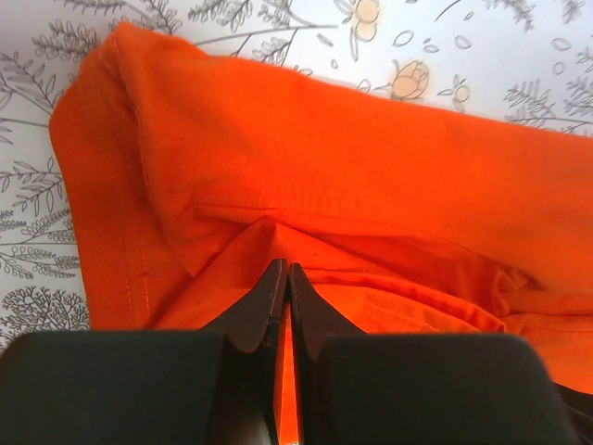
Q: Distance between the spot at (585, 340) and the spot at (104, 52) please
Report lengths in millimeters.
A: Approx. 336 millimeters.
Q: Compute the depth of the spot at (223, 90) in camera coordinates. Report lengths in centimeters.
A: Approx. 14.4 centimeters.
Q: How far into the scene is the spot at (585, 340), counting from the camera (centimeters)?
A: Approx. 25.5 centimeters.
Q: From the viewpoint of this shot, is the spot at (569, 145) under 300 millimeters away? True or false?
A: True.
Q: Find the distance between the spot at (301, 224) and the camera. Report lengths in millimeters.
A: Approx. 174 millimeters.
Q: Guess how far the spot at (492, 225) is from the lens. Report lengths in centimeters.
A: Approx. 20.2 centimeters.
